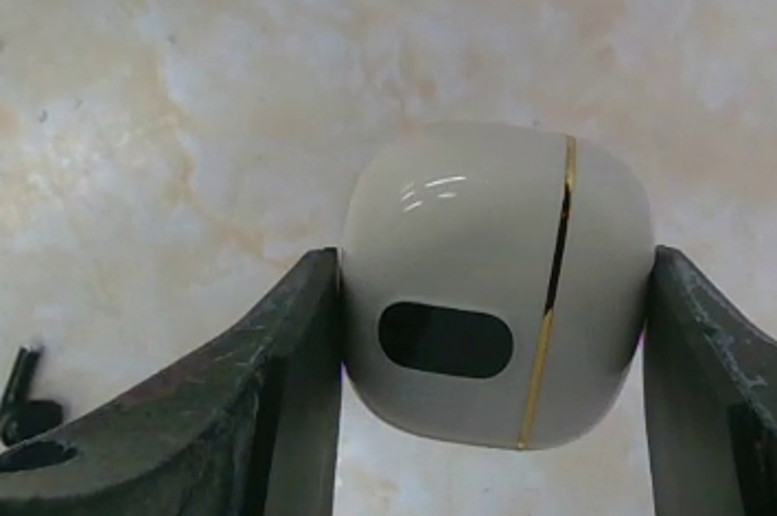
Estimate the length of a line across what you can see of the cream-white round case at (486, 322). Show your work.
True size ≈ 4.8 cm
Edges: (470, 445), (512, 128)
Size in pixels = √((512 − 470)² + (445 − 128)²) = 320 px
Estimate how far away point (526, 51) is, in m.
0.35
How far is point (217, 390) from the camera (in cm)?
9.0
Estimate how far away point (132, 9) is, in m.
0.31
